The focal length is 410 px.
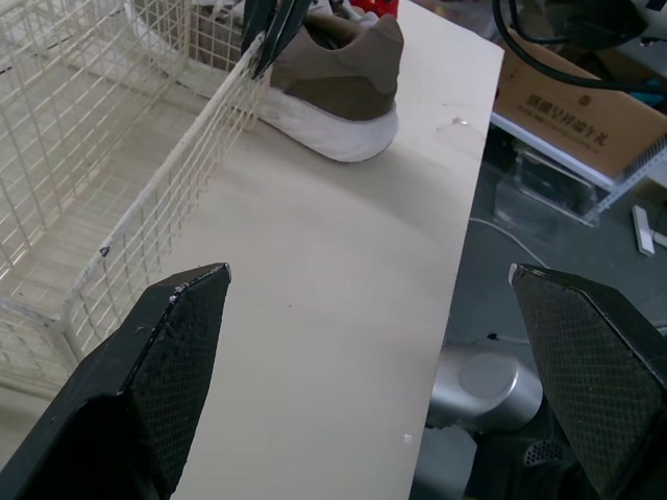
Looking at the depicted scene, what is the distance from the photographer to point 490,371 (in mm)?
441

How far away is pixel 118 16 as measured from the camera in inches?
11.99

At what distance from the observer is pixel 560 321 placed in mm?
82

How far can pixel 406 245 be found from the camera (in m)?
0.34

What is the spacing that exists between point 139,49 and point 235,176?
130 mm

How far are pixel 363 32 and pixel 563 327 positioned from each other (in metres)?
0.29

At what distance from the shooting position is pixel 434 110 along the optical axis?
18.52 inches

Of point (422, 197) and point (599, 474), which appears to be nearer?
point (599, 474)

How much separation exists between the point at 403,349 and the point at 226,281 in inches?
8.32

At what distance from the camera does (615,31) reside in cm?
25.9

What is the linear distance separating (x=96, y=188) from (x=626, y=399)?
0.30 metres

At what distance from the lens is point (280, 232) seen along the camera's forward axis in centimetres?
30.6

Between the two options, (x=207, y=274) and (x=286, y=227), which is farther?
(x=286, y=227)

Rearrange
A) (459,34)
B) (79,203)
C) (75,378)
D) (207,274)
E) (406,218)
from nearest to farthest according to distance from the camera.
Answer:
(75,378), (207,274), (79,203), (406,218), (459,34)

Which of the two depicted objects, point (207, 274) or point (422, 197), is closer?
point (207, 274)

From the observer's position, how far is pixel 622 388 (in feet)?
0.21

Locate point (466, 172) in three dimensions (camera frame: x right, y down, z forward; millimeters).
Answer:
(133, -80, 427)

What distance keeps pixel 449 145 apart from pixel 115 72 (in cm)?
32.3

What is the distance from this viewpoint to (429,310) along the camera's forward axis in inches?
12.31

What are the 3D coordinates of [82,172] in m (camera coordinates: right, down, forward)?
(-0.176, -0.053, 0.279)

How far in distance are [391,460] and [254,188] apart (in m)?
0.21

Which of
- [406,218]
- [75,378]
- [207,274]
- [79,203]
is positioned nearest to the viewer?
[75,378]

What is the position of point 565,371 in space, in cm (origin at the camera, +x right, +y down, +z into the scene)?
(4.4, 2.4, 7.9)
